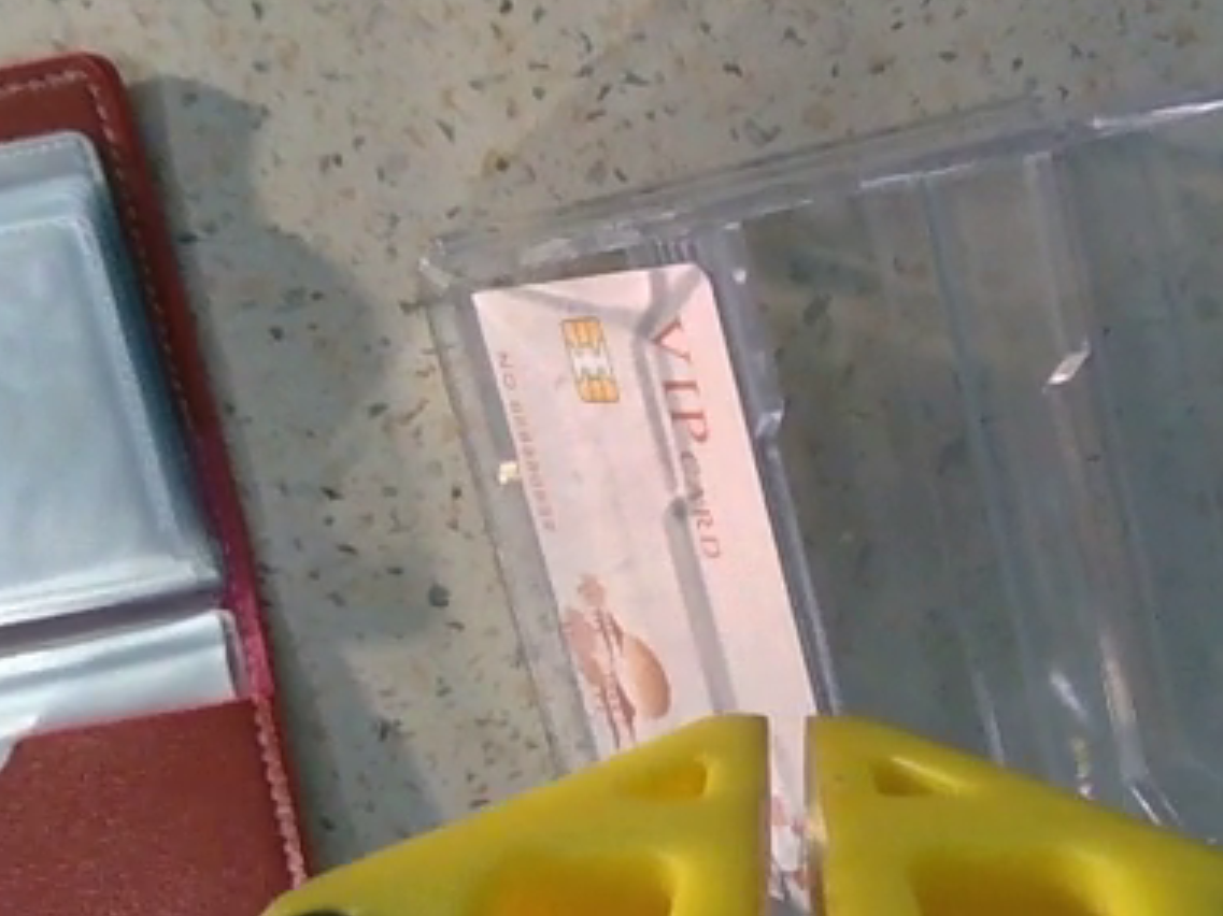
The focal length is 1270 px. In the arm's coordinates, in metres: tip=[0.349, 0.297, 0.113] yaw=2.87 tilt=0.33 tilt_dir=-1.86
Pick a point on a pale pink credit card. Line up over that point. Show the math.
Pale pink credit card: at (621, 459)
Where the gripper would land: (783, 546)
Offset right in the image ≈ -0.021 m
Offset up in the image ≈ 0.005 m
Image right, in the arm's axes = (cos(yaw), sin(yaw)) = (cos(2.87), sin(2.87)) = (-0.963, 0.268)
Image up, in the arm's axes = (-sin(yaw), cos(yaw)) = (-0.268, -0.963)
Move = offset right * image right + offset up * image up = -0.021 * (-0.963, 0.268) + 0.005 * (-0.268, -0.963) = (0.019, -0.010) m
New position = tip + move = (0.349, 0.297) + (0.019, -0.010) = (0.368, 0.287) m
Distance to move = sqrt(0.019^2 + (-0.010)^2) = 0.021 m
Lined up already (within 0.02 m)? 0.021 >= 0.02, so no
